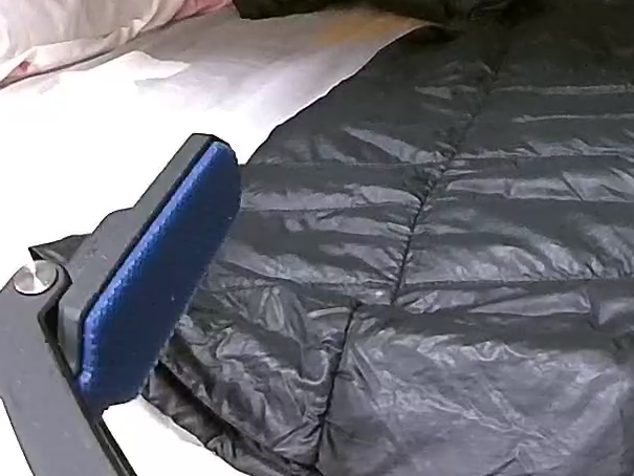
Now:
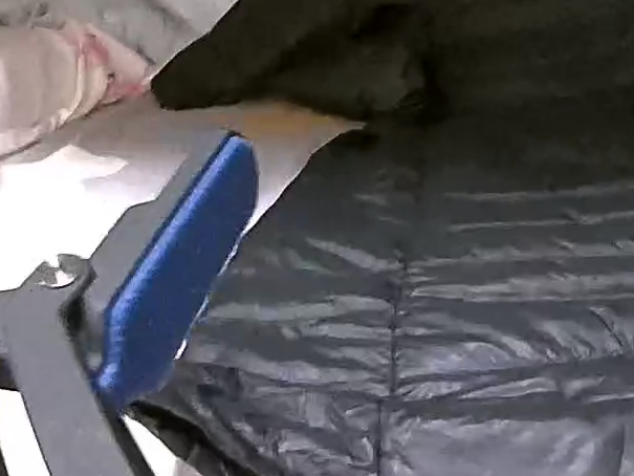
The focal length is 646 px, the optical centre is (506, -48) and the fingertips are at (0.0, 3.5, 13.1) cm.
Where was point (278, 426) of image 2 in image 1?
[225, 324]
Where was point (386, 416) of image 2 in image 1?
[356, 324]
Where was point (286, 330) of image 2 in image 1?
[291, 222]
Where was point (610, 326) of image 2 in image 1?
out of view
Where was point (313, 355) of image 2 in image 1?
[311, 251]
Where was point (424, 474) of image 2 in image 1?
[386, 406]
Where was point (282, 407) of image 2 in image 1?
[241, 303]
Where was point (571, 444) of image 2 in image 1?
[588, 386]
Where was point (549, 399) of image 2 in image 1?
[576, 323]
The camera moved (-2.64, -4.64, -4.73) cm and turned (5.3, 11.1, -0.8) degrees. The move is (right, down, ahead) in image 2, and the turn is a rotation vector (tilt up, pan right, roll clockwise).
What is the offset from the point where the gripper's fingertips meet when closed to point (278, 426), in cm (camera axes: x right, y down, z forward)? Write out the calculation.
In image 1: (225, 324)
Lens distortion: significant, but it mostly cancels in the depth
With the camera's turn undone = (225, 324) rotated by (-5.3, -11.1, 0.8) degrees = (27, 455)
Disparity in x = 27 − 278 = -251 px
Pixels from centre = 27 − 506 = -479 px
Depth = (focal length × move right − pixels from centre × move ahead) ÷ disparity = (646 × (-2.64) − (-479) × (-4.73)) ÷ (-251) = (-1705.44 − 2265.67) ÷ (-251) = -3971.11 ÷ (-251) = 15.8 cm
Right of the camera ≈ -7.4 cm
Down from the camera ≈ 15.4 cm
Offset = (right, down, depth) − fingertips = (-7.4, 15.4, 15.8) − (0.0, 3.5, 13.1) = (-7.4, 11.9, 2.7) cm
Between the fingers? no
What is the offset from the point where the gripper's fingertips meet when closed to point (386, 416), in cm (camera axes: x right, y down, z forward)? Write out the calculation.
In image 1: (356, 324)
Lens distortion: significant, but it mostly cancels in the depth
With the camera's turn undone = (356, 324) rotated by (-5.3, -11.1, 0.8) degrees = (195, 436)
Disparity in x = 195 − 386 = -191 px
Pixels from centre = 195 − 506 = -311 px
Depth = (focal length × move right − pixels from centre × move ahead) ÷ disparity = (646 × (-2.64) − (-311) × (-4.73)) ÷ (-191) = (-1705.44 − 1471.03) ÷ (-191) = -3176.47 ÷ (-191) = 16.6 cm
Right of the camera ≈ -3.9 cm
Down from the camera ≈ 14.9 cm
Offset = (right, down, depth) − fingertips = (-3.9, 14.9, 16.6) − (0.0, 3.5, 13.1) = (-3.9, 11.4, 3.5) cm
Between the fingers? no
